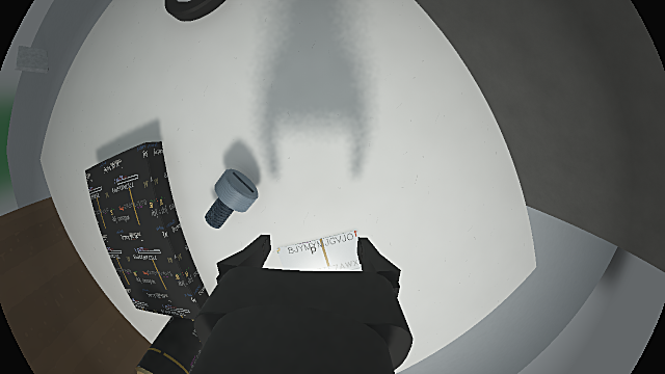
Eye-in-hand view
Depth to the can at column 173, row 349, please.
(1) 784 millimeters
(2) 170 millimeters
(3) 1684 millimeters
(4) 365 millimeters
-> (2)
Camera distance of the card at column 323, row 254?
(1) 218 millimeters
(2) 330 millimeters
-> (1)
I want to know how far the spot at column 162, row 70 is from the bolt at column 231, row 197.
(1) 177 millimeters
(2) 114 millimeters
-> (1)
